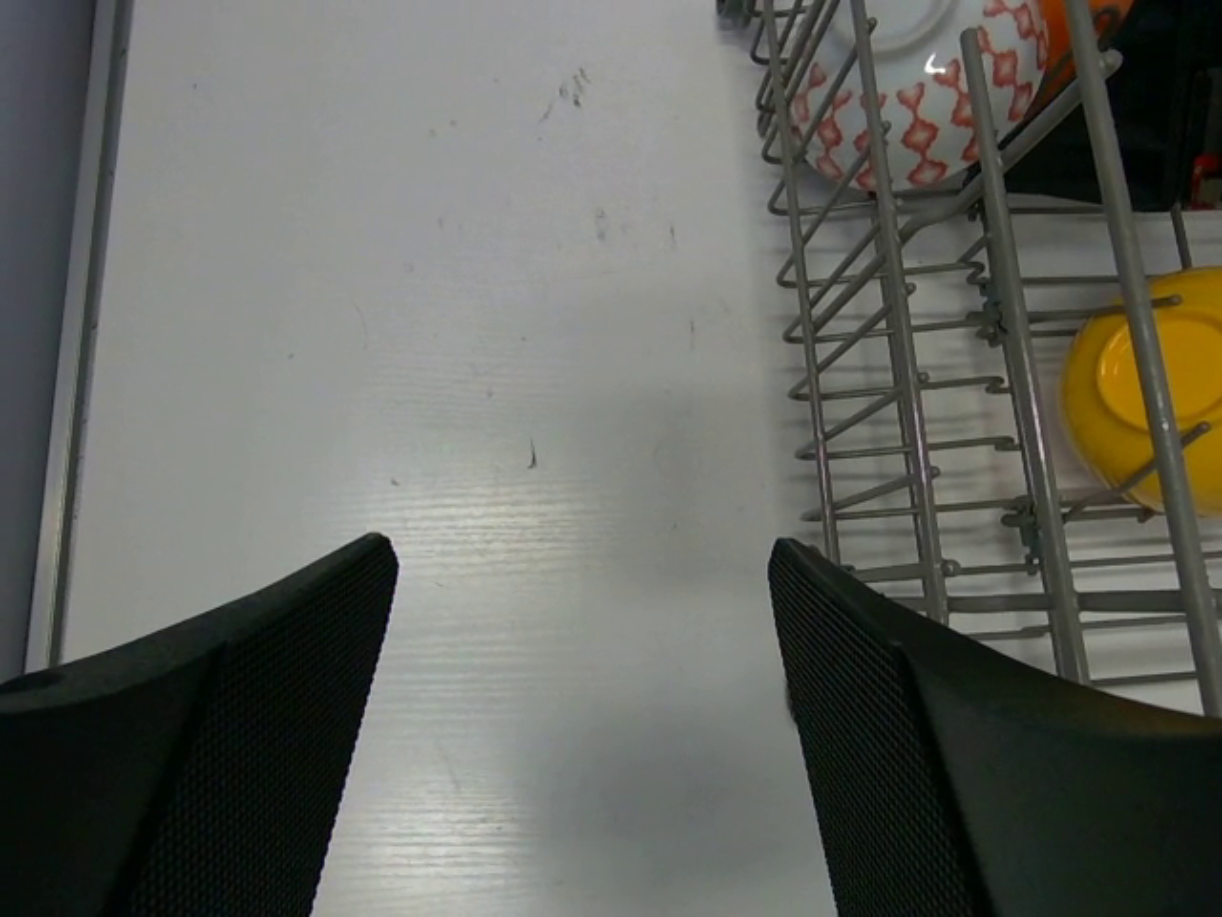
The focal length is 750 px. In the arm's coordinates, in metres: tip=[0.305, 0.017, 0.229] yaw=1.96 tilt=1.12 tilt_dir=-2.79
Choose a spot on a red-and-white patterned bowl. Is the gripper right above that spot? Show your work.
Red-and-white patterned bowl: at (919, 58)
Spot straight below the gripper: (563, 606)
Error right in the image: about 0.143 m
Error up in the image: about 0.223 m
Image right, in the arm's axes = (cos(yaw), sin(yaw)) = (cos(1.96), sin(1.96)) = (-0.379, 0.925)
Image up, in the arm's axes = (-sin(yaw), cos(yaw)) = (-0.925, -0.379)
Move = error right * image right + error up * image up = 0.143 * (-0.379, 0.925) + 0.223 * (-0.925, -0.379) = (-0.260, 0.048) m
Target = tip + move = (0.305, 0.017) + (-0.260, 0.048) = (0.045, 0.065) m
Length of the move = sqrt((-0.260)^2 + 0.048^2) = 0.264 m
Lined up (within 0.02 m)? 0.264 >= 0.02, so no
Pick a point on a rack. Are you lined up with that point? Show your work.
Rack: at (854, 453)
Spot straight below the gripper: (563, 606)
Error right in the image: about 0.147 m
Error up in the image: about 0.078 m
Image right, in the arm's axes = (cos(yaw), sin(yaw)) = (cos(1.96), sin(1.96)) = (-0.379, 0.925)
Image up, in the arm's axes = (-sin(yaw), cos(yaw)) = (-0.925, -0.379)
Move = error right * image right + error up * image up = 0.147 * (-0.379, 0.925) + 0.078 * (-0.925, -0.379) = (-0.128, 0.106) m
Target = tip + move = (0.305, 0.017) + (-0.128, 0.106) = (0.177, 0.123) m
Length of the move = sqrt((-0.128)^2 + 0.106^2) = 0.166 m
Lined up (within 0.02 m)? 0.166 >= 0.02, so no
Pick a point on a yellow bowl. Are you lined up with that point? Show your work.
Yellow bowl: at (1100, 390)
Spot straight below the gripper: (563, 606)
Error right in the image: about 0.225 m
Error up in the image: about 0.088 m
Image right, in the arm's axes = (cos(yaw), sin(yaw)) = (cos(1.96), sin(1.96)) = (-0.379, 0.925)
Image up, in the arm's axes = (-sin(yaw), cos(yaw)) = (-0.925, -0.379)
Move = error right * image right + error up * image up = 0.225 * (-0.379, 0.925) + 0.088 * (-0.925, -0.379) = (-0.167, 0.175) m
Target = tip + move = (0.305, 0.017) + (-0.167, 0.175) = (0.138, 0.192) m
Length of the move = sqrt((-0.167)^2 + 0.175^2) = 0.242 m
Lined up (within 0.02 m)? 0.242 >= 0.02, so no
